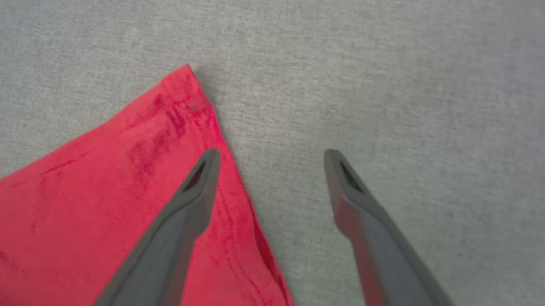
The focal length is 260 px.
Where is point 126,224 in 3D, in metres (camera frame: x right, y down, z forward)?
(-0.088, 0.043, 0.157)

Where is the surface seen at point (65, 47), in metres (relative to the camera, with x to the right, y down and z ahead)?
(-0.141, -0.071, 0.168)

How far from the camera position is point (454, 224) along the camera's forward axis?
13.9 centimetres

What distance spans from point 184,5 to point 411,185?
0.173 m

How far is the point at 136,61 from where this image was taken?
161 millimetres

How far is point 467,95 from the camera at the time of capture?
141mm

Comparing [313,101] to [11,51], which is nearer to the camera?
[313,101]

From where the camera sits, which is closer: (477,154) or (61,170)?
(477,154)

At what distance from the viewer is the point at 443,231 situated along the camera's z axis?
140 mm

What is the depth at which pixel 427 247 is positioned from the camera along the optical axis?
0.140 metres

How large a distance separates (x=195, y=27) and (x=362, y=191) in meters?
0.139

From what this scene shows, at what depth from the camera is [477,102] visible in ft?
0.461

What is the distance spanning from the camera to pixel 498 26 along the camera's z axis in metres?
0.143

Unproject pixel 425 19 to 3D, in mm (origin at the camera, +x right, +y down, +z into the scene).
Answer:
(88, -77, 146)

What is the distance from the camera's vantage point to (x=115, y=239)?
0.516 feet

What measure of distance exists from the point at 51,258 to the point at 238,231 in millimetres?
124

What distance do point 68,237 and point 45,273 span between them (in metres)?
0.029

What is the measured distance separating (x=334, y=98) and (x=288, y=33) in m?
0.047

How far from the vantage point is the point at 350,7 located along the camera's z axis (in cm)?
15.1

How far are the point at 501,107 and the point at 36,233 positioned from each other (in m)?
0.288

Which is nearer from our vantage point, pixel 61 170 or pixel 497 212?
pixel 497 212
